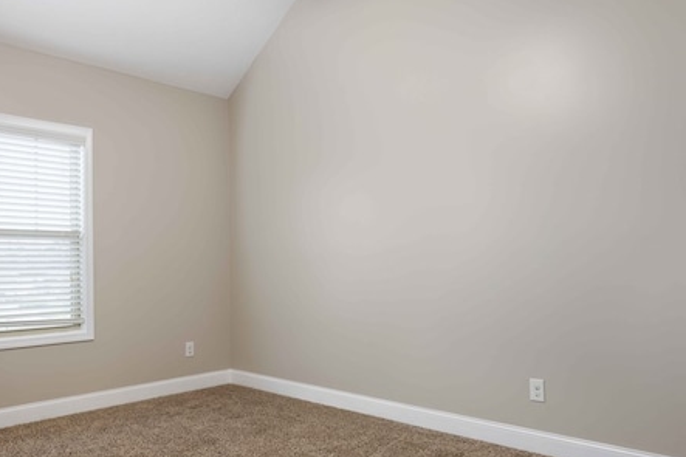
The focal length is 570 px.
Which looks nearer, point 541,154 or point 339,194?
point 541,154

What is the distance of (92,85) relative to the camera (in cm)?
394

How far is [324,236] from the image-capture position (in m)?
4.04

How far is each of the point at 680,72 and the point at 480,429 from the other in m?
2.02

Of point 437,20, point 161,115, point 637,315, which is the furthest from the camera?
point 161,115

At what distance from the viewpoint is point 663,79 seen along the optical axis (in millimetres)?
2699

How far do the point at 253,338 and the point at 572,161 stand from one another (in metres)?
2.72

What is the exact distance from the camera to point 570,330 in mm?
2919

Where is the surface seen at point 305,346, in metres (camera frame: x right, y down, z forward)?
(-0.28, 0.87, 4.13)

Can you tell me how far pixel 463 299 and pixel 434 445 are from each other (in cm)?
83

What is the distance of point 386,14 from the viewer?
373cm

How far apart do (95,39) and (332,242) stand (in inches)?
82.3

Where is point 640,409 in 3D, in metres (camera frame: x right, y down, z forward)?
(1.37, 0.84, 2.70)

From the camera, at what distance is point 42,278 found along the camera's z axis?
3670 mm

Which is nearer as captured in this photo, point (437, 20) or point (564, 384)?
point (564, 384)

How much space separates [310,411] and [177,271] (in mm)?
1516

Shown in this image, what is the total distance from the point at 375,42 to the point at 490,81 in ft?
2.90

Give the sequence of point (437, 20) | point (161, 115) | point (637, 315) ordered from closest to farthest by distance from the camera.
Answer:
point (637, 315) → point (437, 20) → point (161, 115)

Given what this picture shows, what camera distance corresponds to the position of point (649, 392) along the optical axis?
2.68 metres

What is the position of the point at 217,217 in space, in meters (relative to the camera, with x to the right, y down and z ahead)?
(-1.05, -0.09, 4.68)

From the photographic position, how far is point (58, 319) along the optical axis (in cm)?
373

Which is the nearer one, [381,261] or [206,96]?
[381,261]

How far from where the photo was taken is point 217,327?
182 inches
